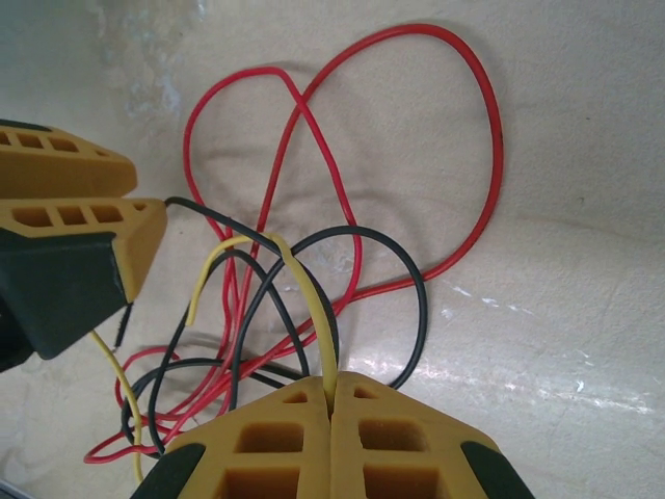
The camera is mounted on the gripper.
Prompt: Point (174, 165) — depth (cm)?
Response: 20.6 centimetres.

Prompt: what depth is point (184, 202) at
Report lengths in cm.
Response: 17.9 centimetres.

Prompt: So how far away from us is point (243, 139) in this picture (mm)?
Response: 183 millimetres.

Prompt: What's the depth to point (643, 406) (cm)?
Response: 12.8 centimetres.

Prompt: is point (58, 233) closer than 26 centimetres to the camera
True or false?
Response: True.

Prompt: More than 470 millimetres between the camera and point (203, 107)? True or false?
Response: False.

